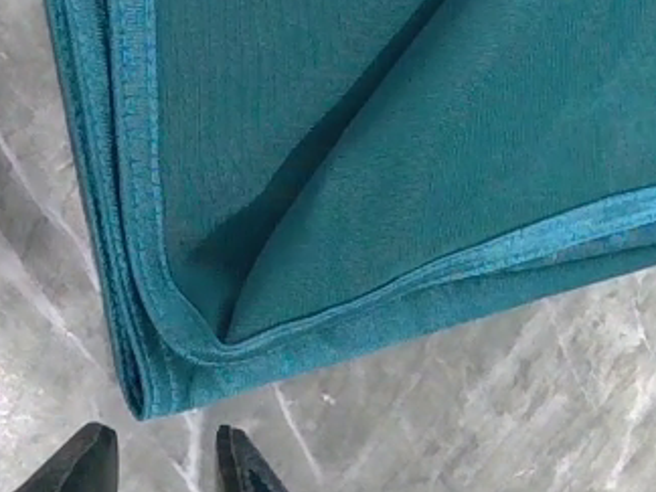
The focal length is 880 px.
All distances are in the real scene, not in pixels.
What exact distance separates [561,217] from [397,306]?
4.6 cm

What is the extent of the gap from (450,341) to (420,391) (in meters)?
0.01

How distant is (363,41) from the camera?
18.4 cm

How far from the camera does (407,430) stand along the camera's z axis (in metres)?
0.23

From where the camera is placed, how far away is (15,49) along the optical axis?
0.506 feet

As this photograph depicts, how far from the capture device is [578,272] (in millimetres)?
234

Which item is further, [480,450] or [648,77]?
[480,450]

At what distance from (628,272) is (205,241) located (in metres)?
0.12

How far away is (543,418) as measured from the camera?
0.26 metres

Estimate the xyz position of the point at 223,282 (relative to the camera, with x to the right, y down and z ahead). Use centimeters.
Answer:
(-2.2, 0.8, 18.5)

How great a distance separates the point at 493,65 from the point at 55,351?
0.366ft

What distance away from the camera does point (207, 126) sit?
0.569ft

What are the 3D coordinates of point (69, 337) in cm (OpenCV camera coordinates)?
(-5.4, 1.9, 17.8)

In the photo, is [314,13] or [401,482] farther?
[401,482]

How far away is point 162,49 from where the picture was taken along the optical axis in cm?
16.4

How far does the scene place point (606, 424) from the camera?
0.895 ft

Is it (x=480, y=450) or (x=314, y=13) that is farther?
(x=480, y=450)

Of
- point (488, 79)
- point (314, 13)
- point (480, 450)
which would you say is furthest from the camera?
point (480, 450)

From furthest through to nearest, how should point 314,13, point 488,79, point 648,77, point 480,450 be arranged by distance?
point 480,450, point 648,77, point 488,79, point 314,13

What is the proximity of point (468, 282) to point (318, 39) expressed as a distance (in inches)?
2.85

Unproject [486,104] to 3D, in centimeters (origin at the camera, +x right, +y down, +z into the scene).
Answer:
(3.4, -3.0, 20.2)

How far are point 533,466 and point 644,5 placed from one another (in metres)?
0.13

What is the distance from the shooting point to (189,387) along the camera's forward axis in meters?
0.19
